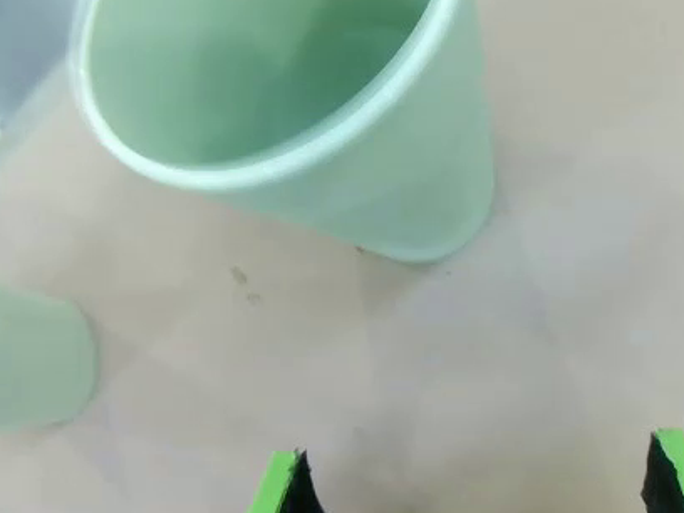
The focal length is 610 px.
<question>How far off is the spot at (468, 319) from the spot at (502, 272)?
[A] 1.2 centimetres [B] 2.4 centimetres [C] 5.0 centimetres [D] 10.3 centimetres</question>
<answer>[B] 2.4 centimetres</answer>
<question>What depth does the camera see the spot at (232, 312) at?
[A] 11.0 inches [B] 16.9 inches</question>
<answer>[A] 11.0 inches</answer>
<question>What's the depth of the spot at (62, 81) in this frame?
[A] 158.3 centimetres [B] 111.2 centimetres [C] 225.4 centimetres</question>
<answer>[A] 158.3 centimetres</answer>
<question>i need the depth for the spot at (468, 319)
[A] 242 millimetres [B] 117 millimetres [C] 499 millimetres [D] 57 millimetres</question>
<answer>[A] 242 millimetres</answer>
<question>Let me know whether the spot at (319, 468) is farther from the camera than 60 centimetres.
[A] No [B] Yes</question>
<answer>[A] No</answer>
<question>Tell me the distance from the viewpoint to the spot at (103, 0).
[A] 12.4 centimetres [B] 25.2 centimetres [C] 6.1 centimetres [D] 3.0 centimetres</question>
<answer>[A] 12.4 centimetres</answer>
